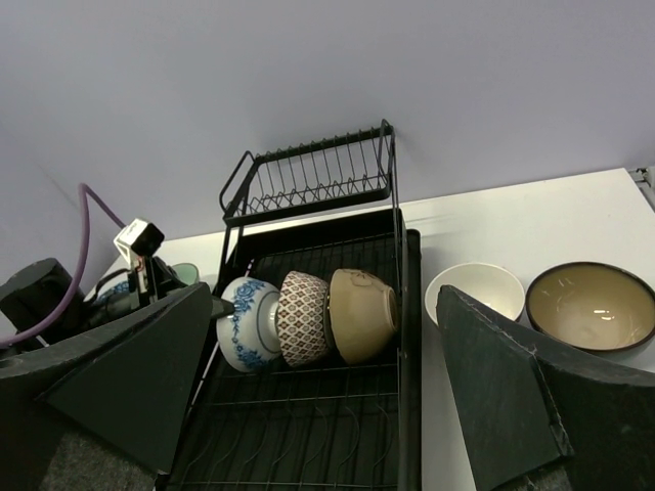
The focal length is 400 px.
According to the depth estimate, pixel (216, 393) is 54.3 centimetres from the camera.
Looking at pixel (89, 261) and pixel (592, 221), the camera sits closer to pixel (592, 221).
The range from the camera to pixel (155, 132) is 78.3 centimetres.
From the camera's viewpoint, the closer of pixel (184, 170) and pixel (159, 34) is pixel (159, 34).
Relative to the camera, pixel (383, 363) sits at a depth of 49.1 centimetres.
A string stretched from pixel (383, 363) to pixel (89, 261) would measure 84.1 centimetres.
